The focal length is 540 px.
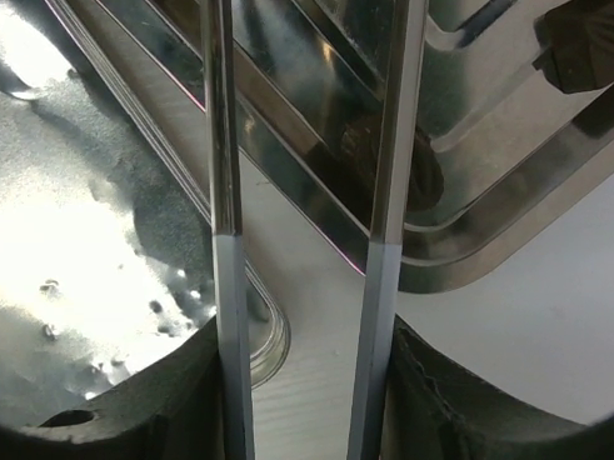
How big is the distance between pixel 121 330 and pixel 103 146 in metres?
0.063

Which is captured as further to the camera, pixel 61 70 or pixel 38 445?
pixel 61 70

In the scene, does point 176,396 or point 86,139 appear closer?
point 176,396

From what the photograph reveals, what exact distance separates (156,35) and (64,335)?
0.104 metres

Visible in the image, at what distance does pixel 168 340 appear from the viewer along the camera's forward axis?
188 millimetres

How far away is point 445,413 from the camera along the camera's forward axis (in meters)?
0.074

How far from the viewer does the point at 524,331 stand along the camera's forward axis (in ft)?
0.673

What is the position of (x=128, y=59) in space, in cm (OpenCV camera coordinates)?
(-5.2, -4.9, 15.9)

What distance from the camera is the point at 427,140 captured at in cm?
17.1

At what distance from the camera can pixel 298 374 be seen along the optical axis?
20.1 centimetres

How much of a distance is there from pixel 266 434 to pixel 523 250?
0.392 ft

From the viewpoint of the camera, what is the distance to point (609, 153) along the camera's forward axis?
174 millimetres

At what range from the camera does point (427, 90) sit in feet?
0.560

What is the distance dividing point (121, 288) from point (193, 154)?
2.02 inches

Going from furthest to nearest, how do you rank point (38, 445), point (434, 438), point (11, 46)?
1. point (11, 46)
2. point (434, 438)
3. point (38, 445)

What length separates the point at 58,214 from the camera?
17.0cm

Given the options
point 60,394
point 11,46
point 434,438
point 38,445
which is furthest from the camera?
point 60,394

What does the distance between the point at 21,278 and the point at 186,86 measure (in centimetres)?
8.3

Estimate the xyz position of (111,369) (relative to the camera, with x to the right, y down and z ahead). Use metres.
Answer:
(-0.069, 0.049, 0.189)

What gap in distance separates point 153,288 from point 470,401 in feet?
0.416

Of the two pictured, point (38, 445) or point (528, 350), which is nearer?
point (38, 445)

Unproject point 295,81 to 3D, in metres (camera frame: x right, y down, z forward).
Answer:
(-0.003, -0.045, 0.166)

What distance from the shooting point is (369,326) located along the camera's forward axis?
0.366 ft
